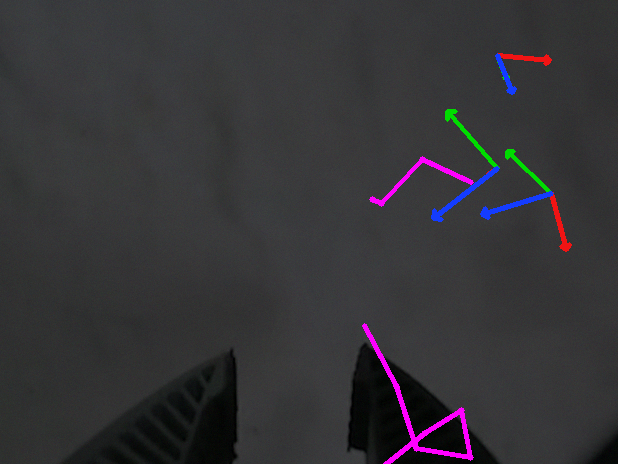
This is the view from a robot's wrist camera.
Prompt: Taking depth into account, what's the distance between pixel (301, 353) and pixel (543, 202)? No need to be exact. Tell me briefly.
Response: ~55 millimeters

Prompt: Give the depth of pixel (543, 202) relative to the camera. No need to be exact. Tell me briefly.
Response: Close to 130 millimeters.

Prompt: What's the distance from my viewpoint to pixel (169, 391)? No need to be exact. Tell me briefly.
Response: Pixel (169, 391) sits about 113 millimeters away.

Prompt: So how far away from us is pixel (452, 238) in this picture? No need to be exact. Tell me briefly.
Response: Approximately 132 millimeters.

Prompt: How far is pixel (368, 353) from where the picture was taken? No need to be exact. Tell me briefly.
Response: It's 124 millimeters away.

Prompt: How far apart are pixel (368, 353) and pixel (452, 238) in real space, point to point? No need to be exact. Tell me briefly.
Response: Best guess: 28 millimeters.

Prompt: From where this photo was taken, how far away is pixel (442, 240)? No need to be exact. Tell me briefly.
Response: Estimated at 133 millimeters.

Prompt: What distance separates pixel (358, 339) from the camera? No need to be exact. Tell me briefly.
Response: Around 138 millimeters.

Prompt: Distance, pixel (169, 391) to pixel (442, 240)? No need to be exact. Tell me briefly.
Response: 58 millimeters or so.

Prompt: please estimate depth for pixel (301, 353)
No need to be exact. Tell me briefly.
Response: Approximately 139 millimeters.

